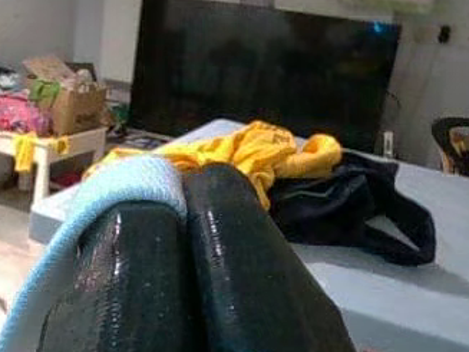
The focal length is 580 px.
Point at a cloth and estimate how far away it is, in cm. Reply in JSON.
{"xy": [329, 211], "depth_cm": 77.1}
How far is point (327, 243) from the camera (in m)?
0.793
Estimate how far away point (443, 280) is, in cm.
72.0
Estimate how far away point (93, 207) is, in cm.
7.7
